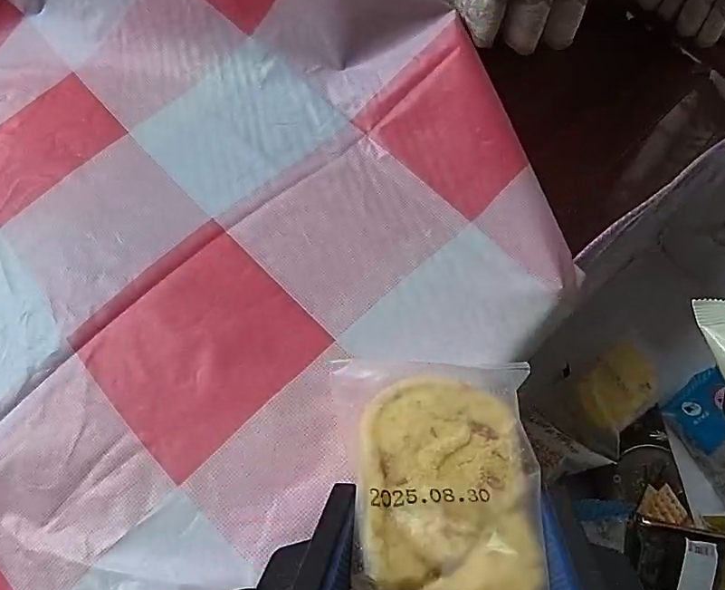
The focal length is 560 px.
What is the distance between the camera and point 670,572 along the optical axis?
0.22 metres

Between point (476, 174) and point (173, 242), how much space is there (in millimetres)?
95

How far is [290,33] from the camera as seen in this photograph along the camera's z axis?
7.29 inches

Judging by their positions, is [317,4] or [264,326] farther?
[317,4]

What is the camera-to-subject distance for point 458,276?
0.525ft

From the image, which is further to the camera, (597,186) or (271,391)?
(597,186)

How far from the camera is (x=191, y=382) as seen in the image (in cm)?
14.1

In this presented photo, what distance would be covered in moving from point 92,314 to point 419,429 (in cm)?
9.9

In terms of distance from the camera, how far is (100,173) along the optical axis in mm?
174

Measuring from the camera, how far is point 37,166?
175 mm

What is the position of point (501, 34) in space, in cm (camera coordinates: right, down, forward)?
(26.6, -54.2, 103.8)

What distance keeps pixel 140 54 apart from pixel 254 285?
11.6 cm

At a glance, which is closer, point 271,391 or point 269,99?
point 271,391

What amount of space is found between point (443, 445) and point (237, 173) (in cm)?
10.9

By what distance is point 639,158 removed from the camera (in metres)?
1.13

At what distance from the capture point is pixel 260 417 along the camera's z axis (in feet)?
0.45

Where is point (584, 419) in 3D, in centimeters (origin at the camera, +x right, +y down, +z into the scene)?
(10.8, 6.0, 25.4)

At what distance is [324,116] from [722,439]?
27.0 cm

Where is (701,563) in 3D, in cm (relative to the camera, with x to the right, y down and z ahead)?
(16.9, 13.4, 22.1)

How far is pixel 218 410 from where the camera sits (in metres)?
0.14

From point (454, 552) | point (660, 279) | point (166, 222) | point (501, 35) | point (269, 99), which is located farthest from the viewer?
point (501, 35)

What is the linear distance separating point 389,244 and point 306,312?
0.106ft

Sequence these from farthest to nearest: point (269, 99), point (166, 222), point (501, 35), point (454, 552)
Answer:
1. point (501, 35)
2. point (269, 99)
3. point (166, 222)
4. point (454, 552)
